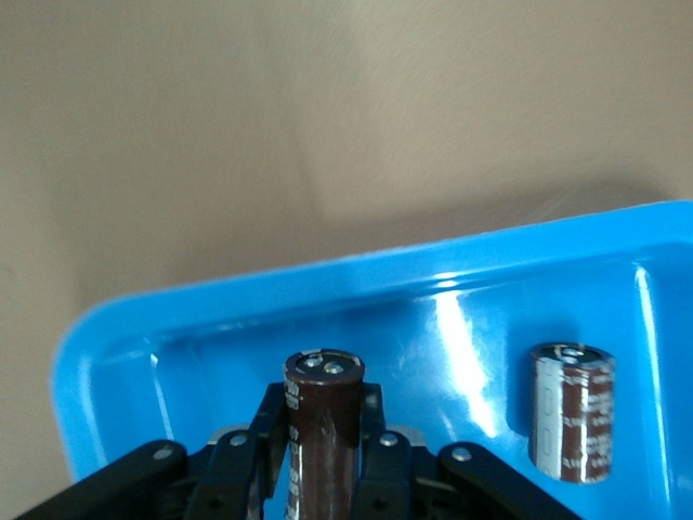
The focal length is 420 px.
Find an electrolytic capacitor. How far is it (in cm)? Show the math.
Position in the image: (574, 373)
Opposite edges: (572, 343), (572, 481)
Size in pixels = 481 - 343 = 138 px
Real size ~ 5.1 cm
Depth = focal length * real size / size in pixels = 420 * 5.1 / 138 = 15.5 cm
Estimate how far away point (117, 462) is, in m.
0.11
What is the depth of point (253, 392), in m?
0.18
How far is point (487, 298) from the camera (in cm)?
17.5
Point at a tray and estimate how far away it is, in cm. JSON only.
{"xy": [444, 319], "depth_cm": 17.6}
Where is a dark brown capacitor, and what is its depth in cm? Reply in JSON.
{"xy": [323, 379], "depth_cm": 14.0}
